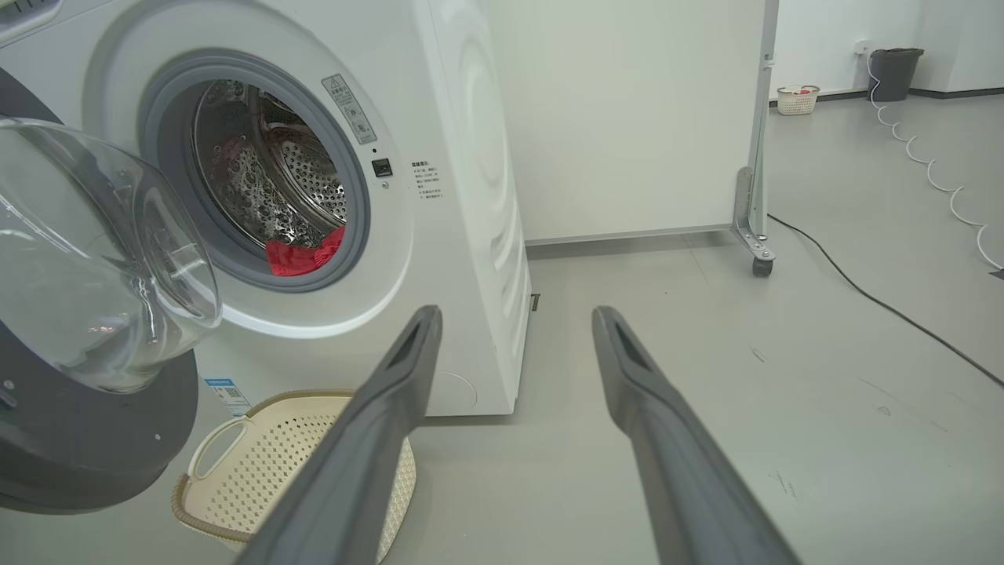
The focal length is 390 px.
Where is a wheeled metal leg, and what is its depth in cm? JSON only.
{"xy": [765, 256], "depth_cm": 84.5}
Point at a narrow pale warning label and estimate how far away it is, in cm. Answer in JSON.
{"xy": [336, 87], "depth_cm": 41.5}
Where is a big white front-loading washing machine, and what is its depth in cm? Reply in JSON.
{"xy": [176, 77], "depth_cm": 43.4}
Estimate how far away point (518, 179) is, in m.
0.99
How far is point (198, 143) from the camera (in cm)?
55.2
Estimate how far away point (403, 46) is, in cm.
38.4
